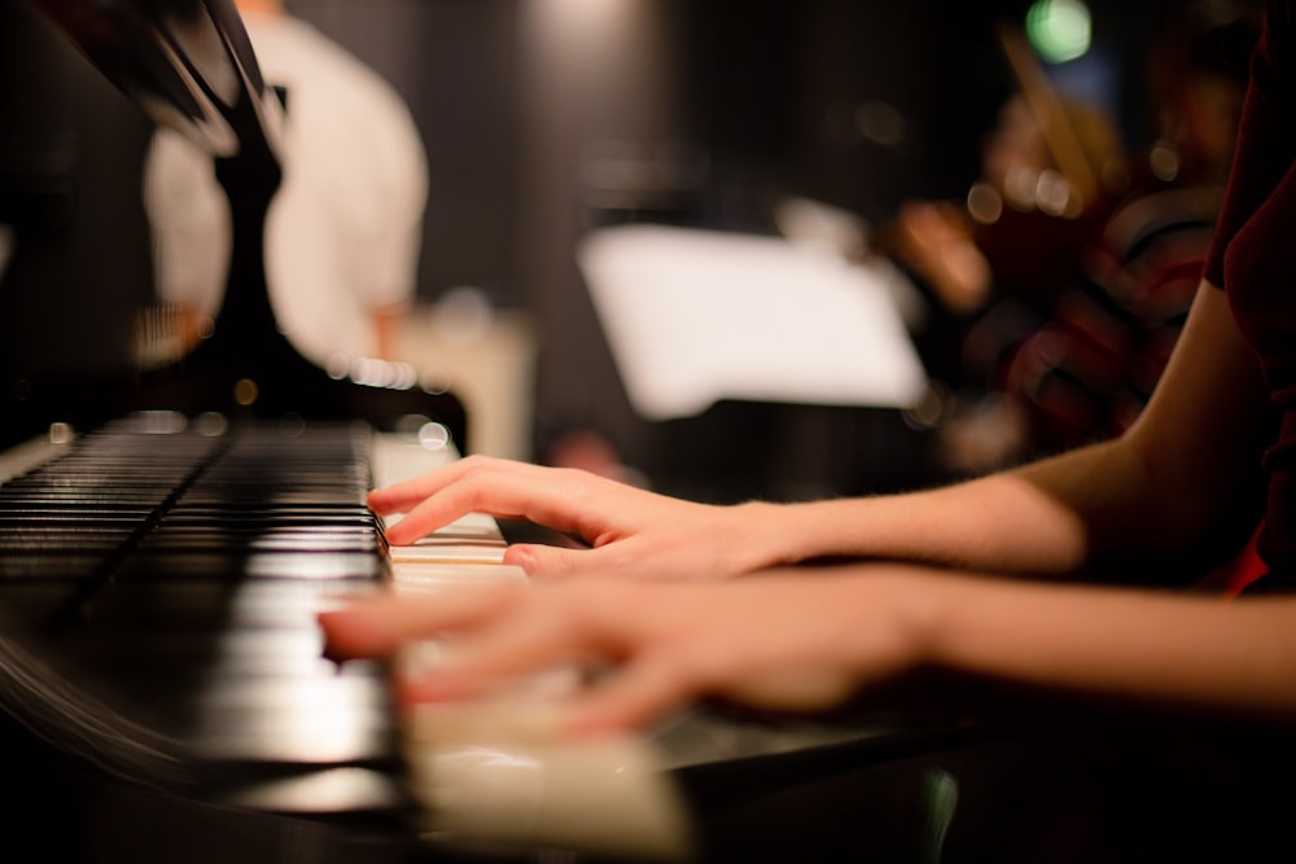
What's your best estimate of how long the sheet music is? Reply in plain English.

close to 0.40 metres

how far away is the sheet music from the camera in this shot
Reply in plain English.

Around 2.04 metres.

